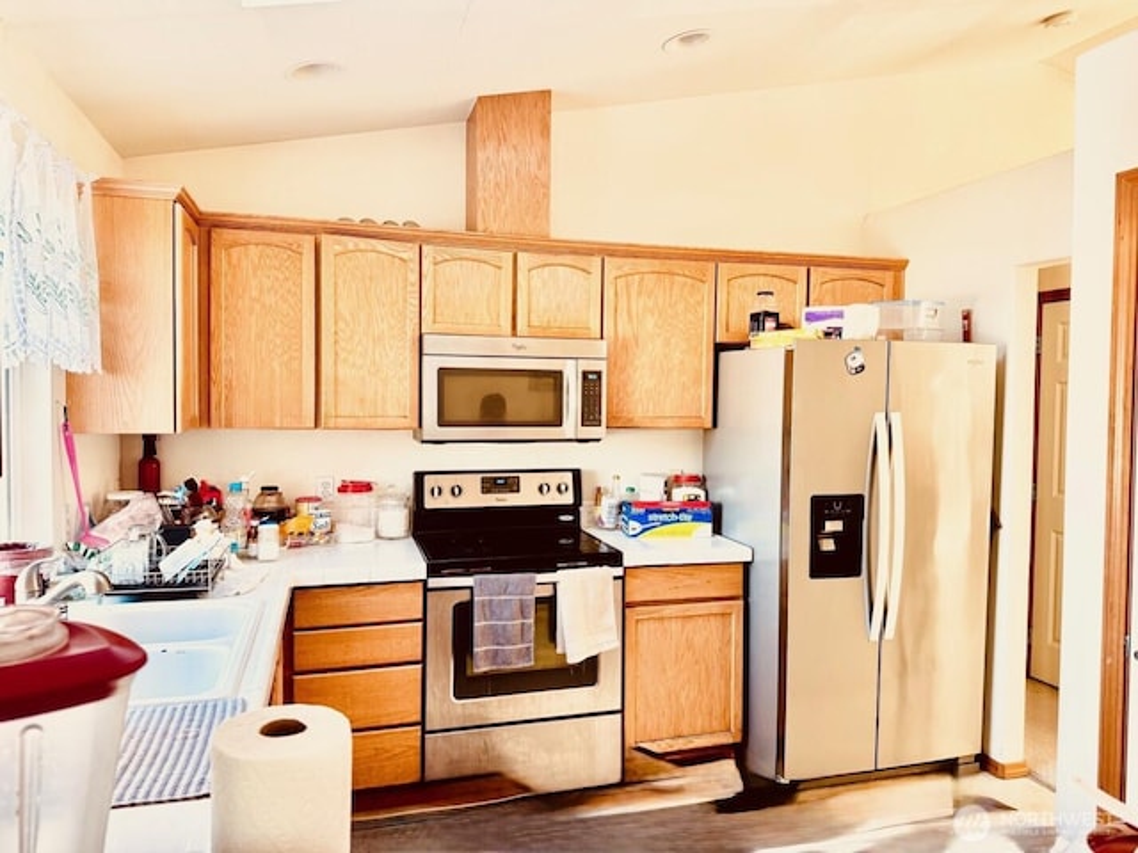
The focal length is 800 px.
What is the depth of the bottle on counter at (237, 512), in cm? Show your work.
Endpoints: (245, 482), (237, 551)
Physical span: about 25.4 cm
Span in the image = sqrt((245 - 237)^2 + (551 - 482)^2) = 69 px
Distance from the camera = focal length * physical span / span in the image = 800 * 25.4 / 69 = 294.5 cm
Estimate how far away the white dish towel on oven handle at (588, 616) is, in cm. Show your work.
Endpoints: (577, 569), (580, 662)
Physical span: about 32.9 cm
Span in the image = sqrt((580 - 577)^2 + (662 - 569)^2) = 93 px
Distance from the camera = focal length * physical span / span in the image = 800 * 32.9 / 93 = 283.0 cm
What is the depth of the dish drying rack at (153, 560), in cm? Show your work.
Endpoints: (100, 564), (227, 560)
Physical span: about 34.6 cm
Span in the image = sqrt((227 - 100)^2 + (564 - 560)^2) = 127 px
Distance from the camera = focal length * physical span / span in the image = 800 * 34.6 / 127 = 218.0 cm
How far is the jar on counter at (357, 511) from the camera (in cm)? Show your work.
Endpoints: (355, 479), (355, 542)
Physical span: about 25.0 cm
Span in the image = 542 - 479 = 63 px
Distance from the camera = focal length * physical span / span in the image = 800 * 25.0 / 63 = 317.5 cm
